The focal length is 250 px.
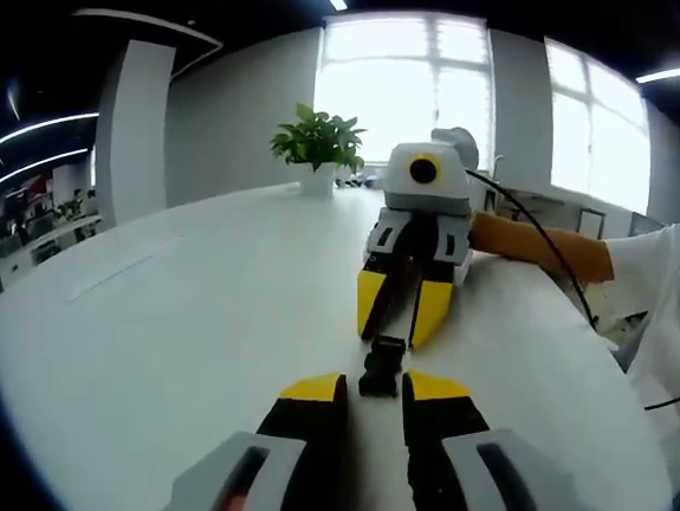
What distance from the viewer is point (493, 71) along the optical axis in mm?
1534

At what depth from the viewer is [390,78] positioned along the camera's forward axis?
6.388 feet

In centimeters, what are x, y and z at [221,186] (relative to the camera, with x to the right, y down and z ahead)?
(-143.9, -82.3, 269.8)

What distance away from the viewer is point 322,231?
42.2 centimetres

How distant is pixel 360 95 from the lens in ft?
6.822

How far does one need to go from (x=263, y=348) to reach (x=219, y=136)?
3118 millimetres

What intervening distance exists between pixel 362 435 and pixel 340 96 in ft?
8.617

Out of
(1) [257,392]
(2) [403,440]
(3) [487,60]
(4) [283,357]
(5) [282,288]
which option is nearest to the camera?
(2) [403,440]

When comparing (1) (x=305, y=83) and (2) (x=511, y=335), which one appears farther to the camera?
(1) (x=305, y=83)

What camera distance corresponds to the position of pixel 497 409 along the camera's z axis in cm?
9.3

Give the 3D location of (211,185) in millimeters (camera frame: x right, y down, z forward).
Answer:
(-1623, -866, 2740)

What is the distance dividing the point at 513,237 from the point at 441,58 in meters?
2.501

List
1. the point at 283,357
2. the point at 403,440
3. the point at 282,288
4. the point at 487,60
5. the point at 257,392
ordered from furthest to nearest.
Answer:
the point at 487,60
the point at 282,288
the point at 283,357
the point at 257,392
the point at 403,440

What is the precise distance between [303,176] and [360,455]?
0.923 meters

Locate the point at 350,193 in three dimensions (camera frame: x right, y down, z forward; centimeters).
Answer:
(4.1, -25.4, 100.4)

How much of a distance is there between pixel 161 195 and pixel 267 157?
5.355 ft

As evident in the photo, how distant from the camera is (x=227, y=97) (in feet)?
7.629

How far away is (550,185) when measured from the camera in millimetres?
1696

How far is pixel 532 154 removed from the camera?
1.678 meters

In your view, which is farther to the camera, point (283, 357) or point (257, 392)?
point (283, 357)

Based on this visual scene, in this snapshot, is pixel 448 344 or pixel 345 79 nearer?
pixel 448 344

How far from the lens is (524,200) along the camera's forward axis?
1821mm

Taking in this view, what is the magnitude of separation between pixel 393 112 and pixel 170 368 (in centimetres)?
248.6
